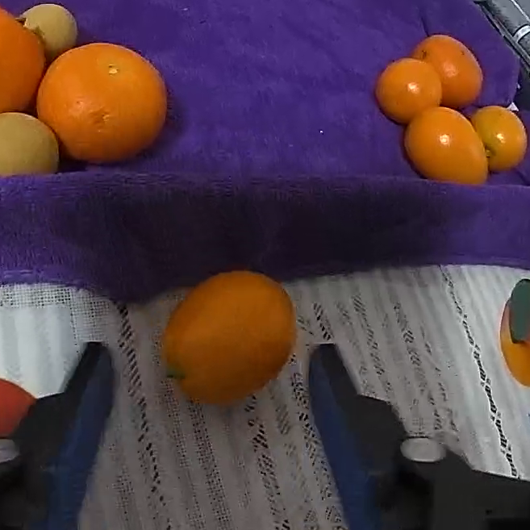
Question: Tell me the width of the loose mandarin at x=229, y=336 in the real world.
1. 3.5 centimeters
2. 1.8 centimeters
3. 6.8 centimeters
4. 13.2 centimeters
Answer: 1

